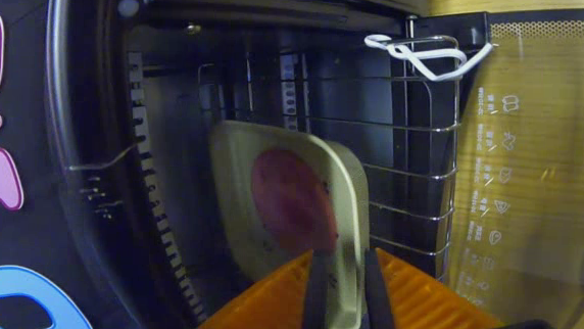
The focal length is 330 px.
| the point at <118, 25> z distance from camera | 6.8 cm |
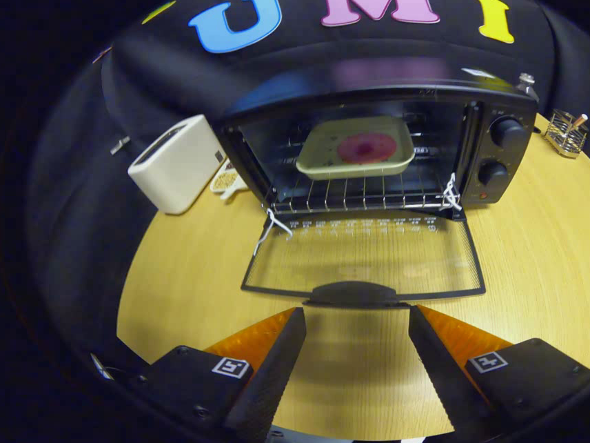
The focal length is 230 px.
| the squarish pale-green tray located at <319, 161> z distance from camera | 28.3 cm |
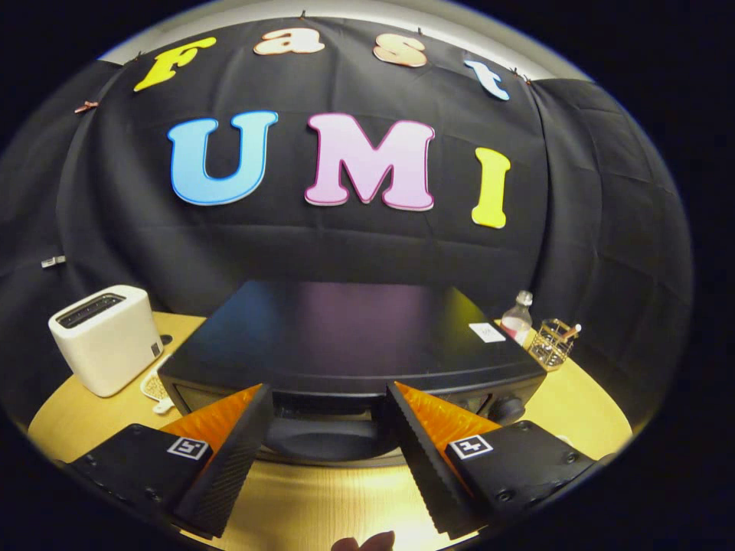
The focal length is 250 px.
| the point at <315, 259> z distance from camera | 66.9 cm |
